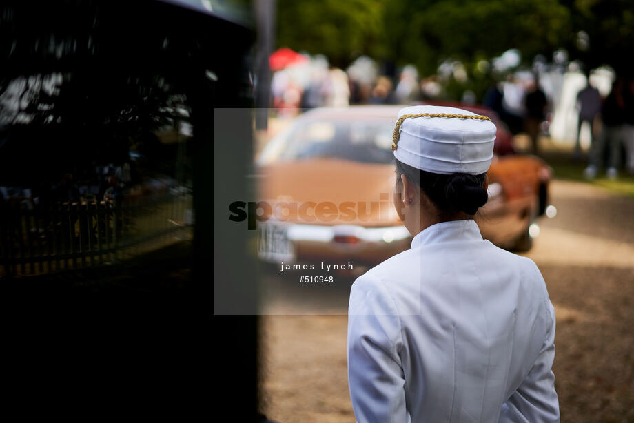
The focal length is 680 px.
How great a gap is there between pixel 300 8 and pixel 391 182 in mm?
32928

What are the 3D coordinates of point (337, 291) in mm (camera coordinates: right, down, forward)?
(179, 706, 5996)

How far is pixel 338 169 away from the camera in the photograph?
6191 millimetres

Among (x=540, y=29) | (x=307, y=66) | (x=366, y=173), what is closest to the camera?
(x=366, y=173)

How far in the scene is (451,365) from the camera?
60.4 inches

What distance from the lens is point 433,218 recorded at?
160 cm

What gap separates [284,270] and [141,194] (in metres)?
3.57

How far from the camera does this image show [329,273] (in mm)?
3549

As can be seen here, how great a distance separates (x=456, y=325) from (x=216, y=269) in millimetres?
722

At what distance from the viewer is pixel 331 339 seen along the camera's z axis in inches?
212

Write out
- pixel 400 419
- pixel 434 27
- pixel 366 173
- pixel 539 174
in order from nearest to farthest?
pixel 400 419
pixel 366 173
pixel 539 174
pixel 434 27

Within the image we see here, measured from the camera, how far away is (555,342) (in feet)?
17.2

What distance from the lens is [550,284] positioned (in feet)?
22.6

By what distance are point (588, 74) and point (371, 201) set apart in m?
12.1

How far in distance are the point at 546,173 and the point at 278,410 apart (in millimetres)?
5779

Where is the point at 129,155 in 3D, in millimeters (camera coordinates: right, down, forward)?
(-437, -131, 1588)

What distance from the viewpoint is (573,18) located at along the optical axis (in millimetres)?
10680

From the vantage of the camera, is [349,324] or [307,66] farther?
[307,66]

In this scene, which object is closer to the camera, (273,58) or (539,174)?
(539,174)

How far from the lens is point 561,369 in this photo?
4906 mm

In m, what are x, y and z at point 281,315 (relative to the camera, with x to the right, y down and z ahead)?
(-0.30, 0.89, 5.85)

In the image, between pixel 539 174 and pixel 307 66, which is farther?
pixel 307 66

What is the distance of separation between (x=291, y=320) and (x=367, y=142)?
1.95 m
